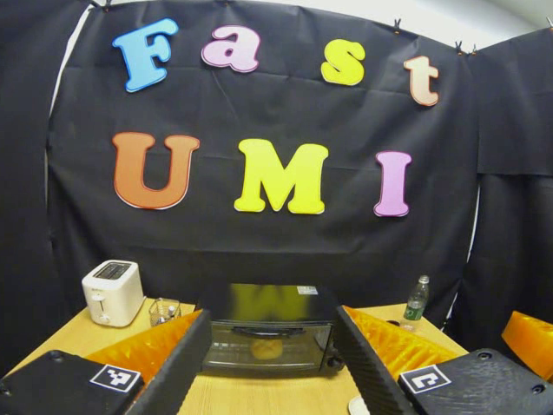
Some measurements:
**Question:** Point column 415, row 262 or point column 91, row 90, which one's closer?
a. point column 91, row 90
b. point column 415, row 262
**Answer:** a.

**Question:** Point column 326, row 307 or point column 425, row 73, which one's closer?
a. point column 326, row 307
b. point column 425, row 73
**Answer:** a.

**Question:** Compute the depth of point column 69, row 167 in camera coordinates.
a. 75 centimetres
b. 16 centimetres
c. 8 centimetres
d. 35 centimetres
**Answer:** a.

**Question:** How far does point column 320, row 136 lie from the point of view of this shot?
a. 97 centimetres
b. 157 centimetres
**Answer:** a.

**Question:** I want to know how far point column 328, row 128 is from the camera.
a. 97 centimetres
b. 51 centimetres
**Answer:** a.

